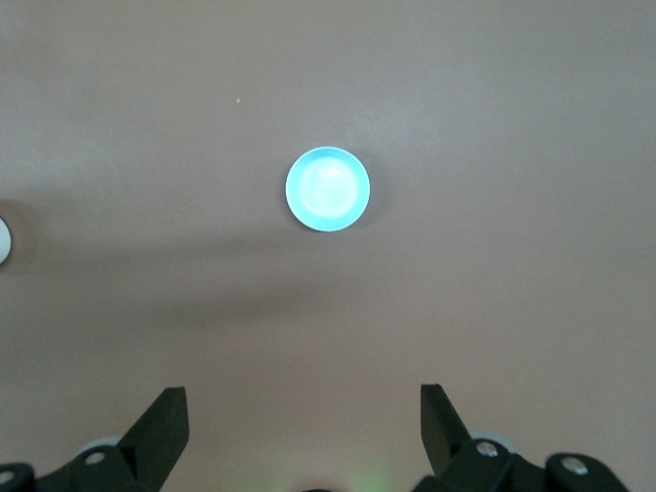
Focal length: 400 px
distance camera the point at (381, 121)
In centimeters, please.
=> 59.0 centimetres
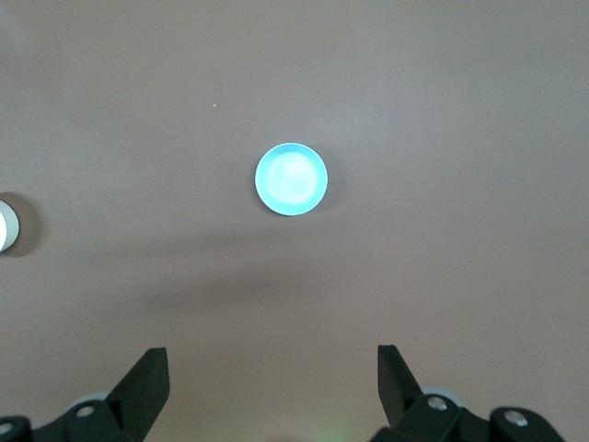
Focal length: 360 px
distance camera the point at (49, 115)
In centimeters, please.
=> 62.6 centimetres
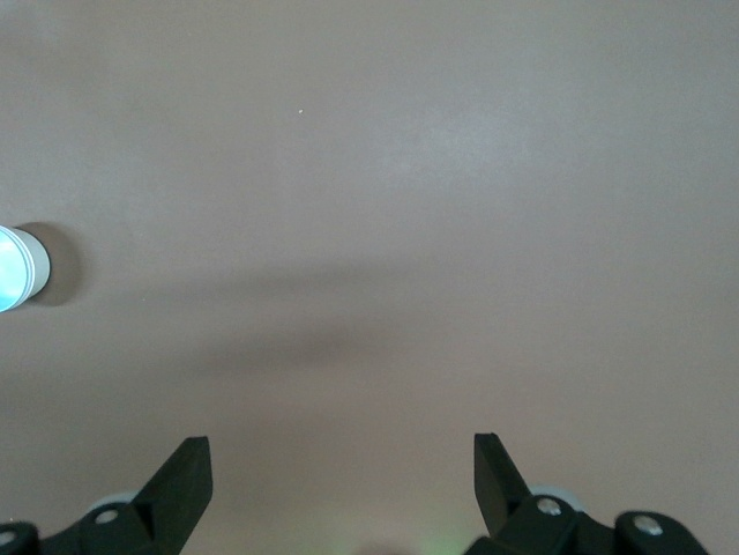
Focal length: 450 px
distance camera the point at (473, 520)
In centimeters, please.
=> 67.6 centimetres
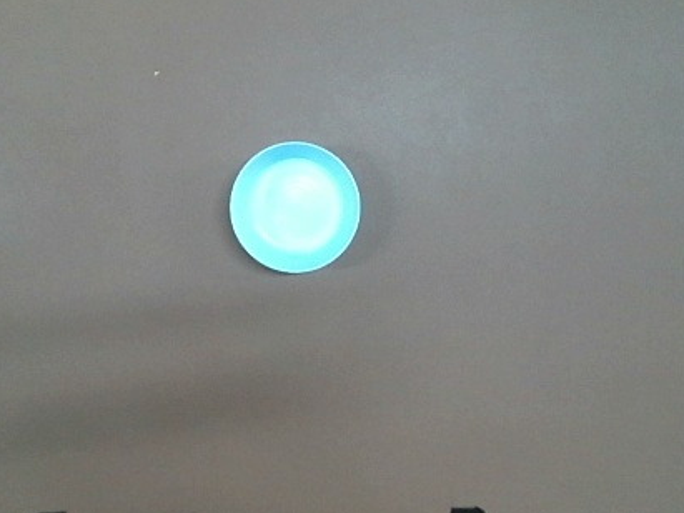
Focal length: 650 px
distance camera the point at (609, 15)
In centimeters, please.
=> 63.5 centimetres
